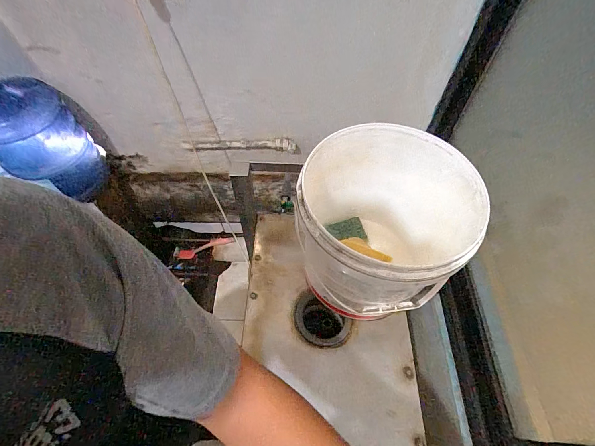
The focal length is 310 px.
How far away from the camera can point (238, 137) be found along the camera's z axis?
1109 mm

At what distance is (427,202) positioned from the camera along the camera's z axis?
0.654 metres

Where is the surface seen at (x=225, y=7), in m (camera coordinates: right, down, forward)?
(-0.163, -0.492, 0.703)

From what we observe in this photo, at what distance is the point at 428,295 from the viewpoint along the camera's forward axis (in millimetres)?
583

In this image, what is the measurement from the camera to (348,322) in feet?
2.253

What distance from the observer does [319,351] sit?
0.662 meters

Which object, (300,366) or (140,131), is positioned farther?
(140,131)

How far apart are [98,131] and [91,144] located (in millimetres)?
62

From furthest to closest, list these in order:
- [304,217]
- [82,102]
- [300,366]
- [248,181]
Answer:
[248,181]
[82,102]
[300,366]
[304,217]

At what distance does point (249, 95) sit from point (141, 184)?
2.007ft

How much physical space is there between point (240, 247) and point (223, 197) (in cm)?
34.2

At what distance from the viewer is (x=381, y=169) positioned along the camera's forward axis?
0.672 meters

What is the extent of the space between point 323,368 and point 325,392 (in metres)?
0.044

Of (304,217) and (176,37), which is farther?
(176,37)

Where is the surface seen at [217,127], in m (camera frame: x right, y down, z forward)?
(-0.282, -0.336, 1.086)

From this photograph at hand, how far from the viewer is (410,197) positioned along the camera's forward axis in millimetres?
681

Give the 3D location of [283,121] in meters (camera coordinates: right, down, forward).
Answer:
(-0.047, -0.357, 1.083)

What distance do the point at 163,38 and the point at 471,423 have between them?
3.852ft

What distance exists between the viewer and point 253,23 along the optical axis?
735 mm

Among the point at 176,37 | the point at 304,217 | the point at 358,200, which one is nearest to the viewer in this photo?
the point at 304,217

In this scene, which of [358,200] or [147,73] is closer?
[358,200]

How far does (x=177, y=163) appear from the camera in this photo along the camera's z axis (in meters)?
1.204

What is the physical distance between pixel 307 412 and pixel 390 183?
0.495m
